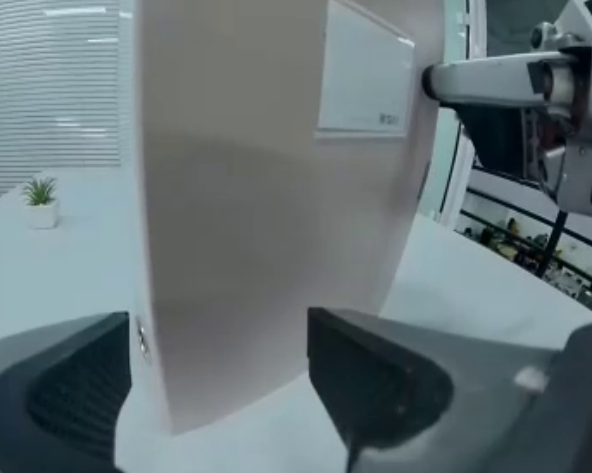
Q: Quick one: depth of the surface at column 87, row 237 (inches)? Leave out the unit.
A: 12.8
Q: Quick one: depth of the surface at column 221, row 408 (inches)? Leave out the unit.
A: 6.4
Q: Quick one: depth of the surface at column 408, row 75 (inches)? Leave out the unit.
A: 5.6
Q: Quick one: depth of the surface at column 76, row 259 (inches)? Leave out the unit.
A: 10.8
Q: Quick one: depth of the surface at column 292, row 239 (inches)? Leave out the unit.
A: 5.0
